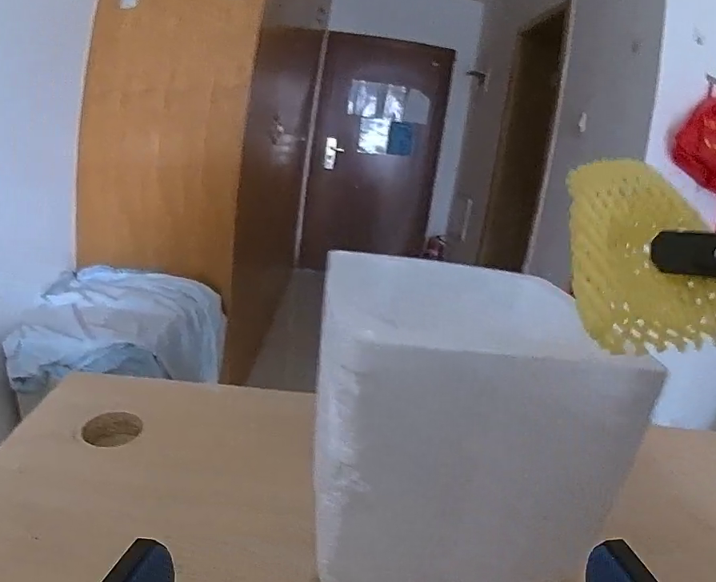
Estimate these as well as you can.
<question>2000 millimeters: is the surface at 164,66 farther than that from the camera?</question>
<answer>No</answer>
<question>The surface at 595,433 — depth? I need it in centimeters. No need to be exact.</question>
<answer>22 centimeters</answer>
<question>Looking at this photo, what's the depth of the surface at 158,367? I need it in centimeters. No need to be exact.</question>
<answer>114 centimeters</answer>
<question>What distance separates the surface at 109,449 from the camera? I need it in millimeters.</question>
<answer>352 millimeters</answer>
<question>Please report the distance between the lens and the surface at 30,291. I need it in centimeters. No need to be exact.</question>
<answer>125 centimeters</answer>
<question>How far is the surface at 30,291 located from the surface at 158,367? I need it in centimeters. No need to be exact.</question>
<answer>55 centimeters</answer>
